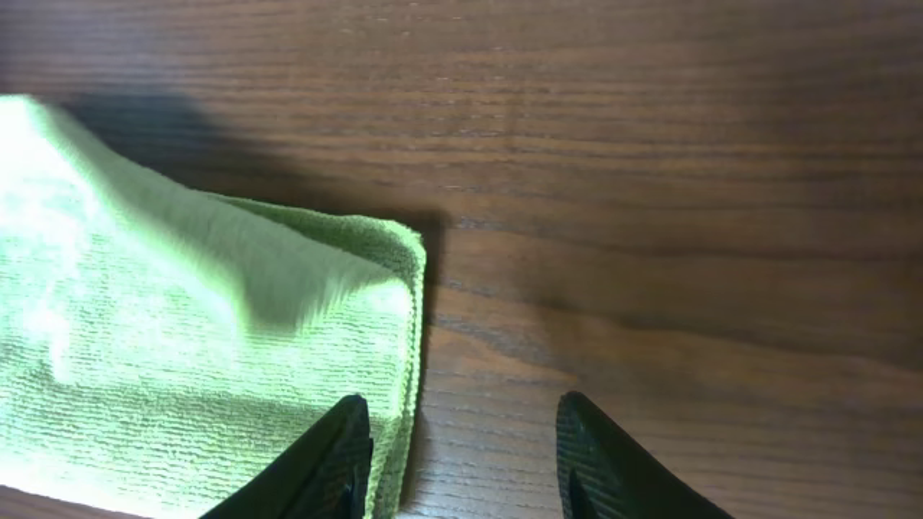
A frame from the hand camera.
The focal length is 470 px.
tool tip to the fabric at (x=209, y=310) along axis = 83 millimeters
side offset from the gripper to the fabric = Left by 96 millimeters
